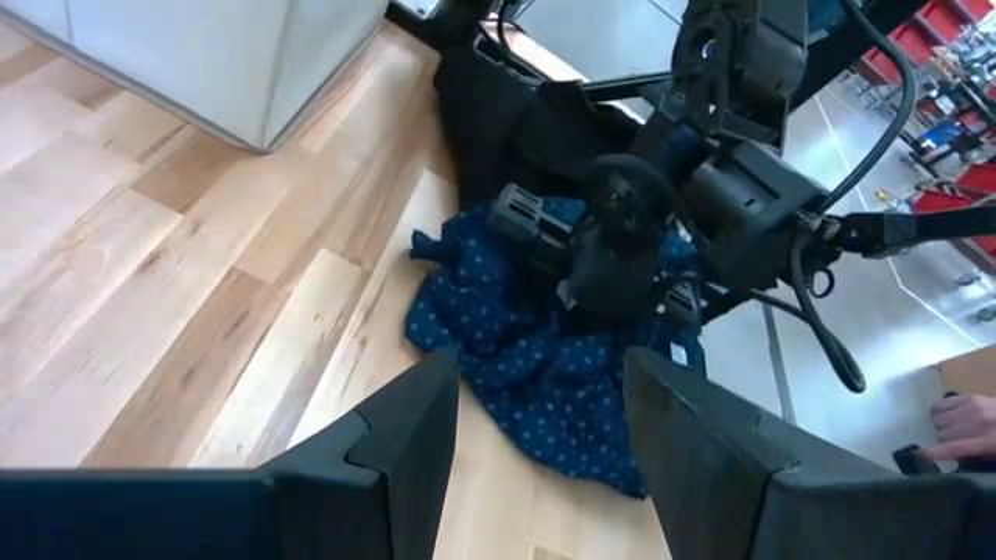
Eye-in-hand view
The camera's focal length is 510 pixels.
distance from fingertips to the navy cloth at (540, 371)?
1. 11.1 inches
2. 21.8 inches
=> 1
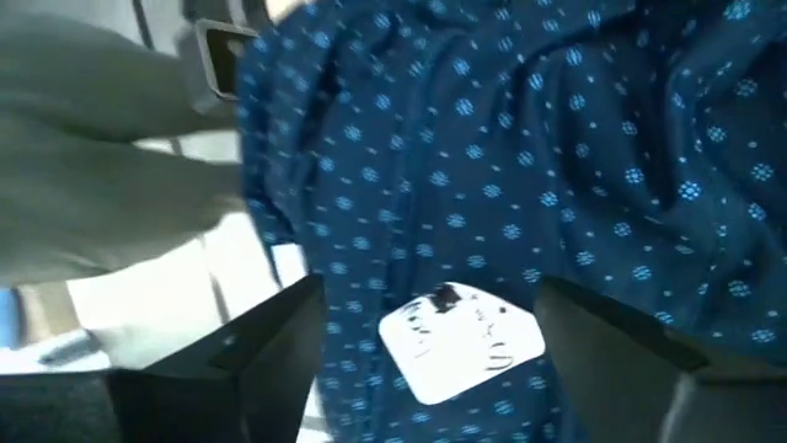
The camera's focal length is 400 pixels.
distance from fingertips to the navy shirt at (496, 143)?
1. 2.1 inches
2. 4.1 inches
=> 1
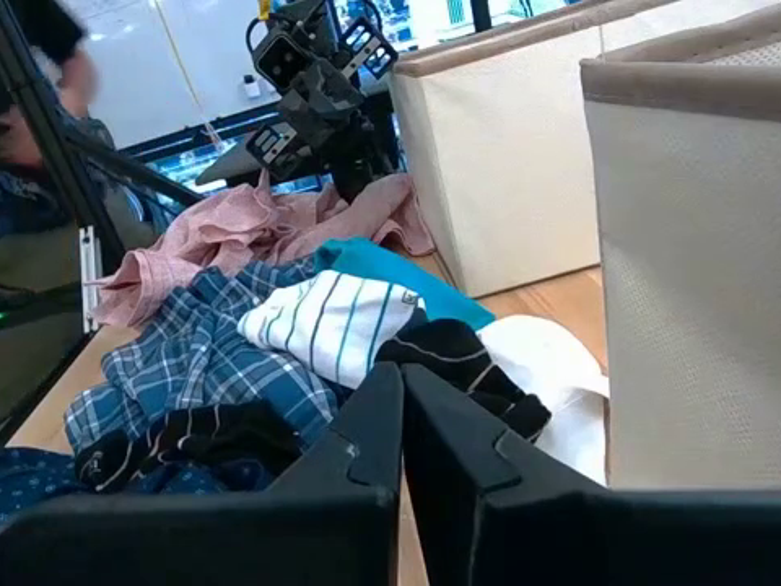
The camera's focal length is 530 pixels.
distance from fingertips to the blue plaid shirt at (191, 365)?
1. 6.4 inches
2. 11.9 inches
=> 2
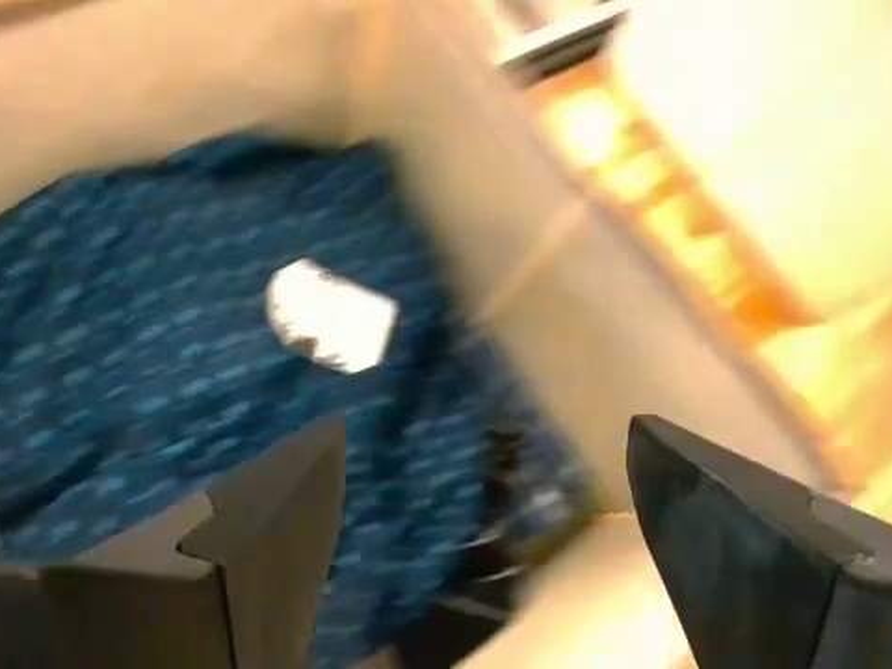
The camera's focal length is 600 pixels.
distance from fingertips to the navy cloth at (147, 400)?
1. 10.8 inches
2. 6.9 inches
3. 16.8 inches
=> 2
